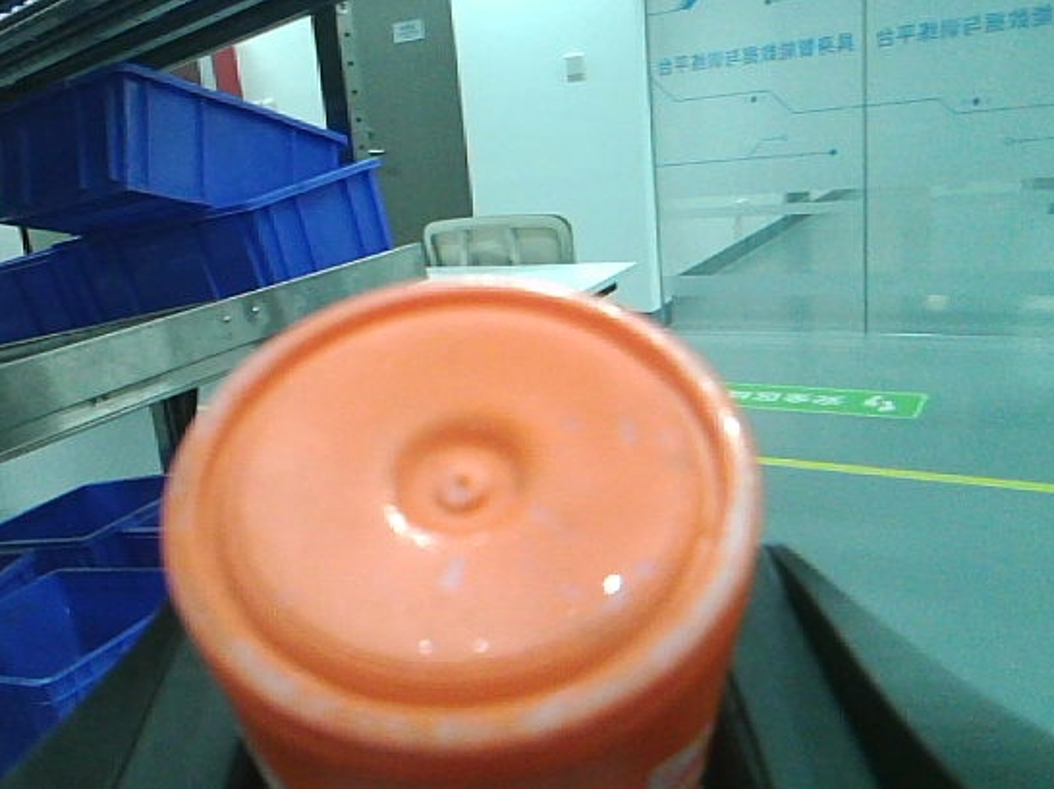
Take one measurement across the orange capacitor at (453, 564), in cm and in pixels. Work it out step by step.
Real span ≈ 4.8 cm
Opposite edges: (166, 564), (751, 564)
Apparent span = 751 - 166 = 585 px
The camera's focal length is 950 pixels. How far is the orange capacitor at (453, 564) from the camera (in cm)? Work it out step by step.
Depth = focal length · real span / apparent span = 950 · 4.8 / 585 = 7.8 cm
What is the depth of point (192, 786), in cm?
7.9
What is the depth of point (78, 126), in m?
1.337
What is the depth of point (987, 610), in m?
1.985
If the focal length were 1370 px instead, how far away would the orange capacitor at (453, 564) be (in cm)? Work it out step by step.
Depth = focal length · real span / apparent span = 1370 · 4.8 / 585 = 11.2 cm
